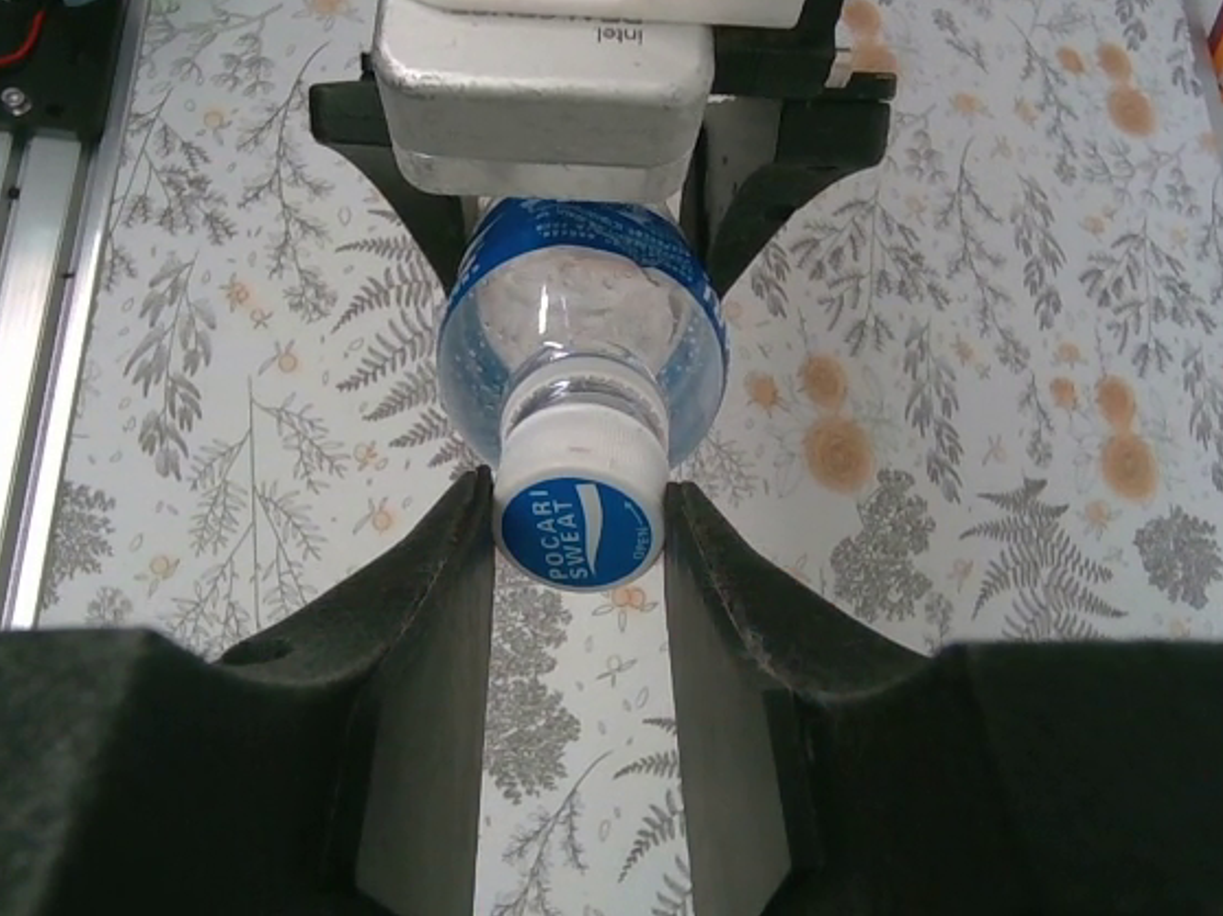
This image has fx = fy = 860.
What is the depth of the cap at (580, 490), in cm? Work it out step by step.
Physical span ≈ 3.1 cm
Edge pixels: (574, 590), (586, 402)
Span in the image = √((586 - 574)² + (590 - 402)²) = 188 px
Depth = focal length × physical span / span in the image = 860 × 3.1 / 188 = 14.2 cm
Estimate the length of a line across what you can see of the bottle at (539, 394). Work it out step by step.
Physical span ≈ 6.1 cm
Edge pixels: (441, 390), (719, 403)
Span in the image = √((719 - 441)² + (403 - 390)²) = 278 px
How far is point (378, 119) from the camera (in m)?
0.159
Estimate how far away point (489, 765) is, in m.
0.061
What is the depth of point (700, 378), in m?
0.183
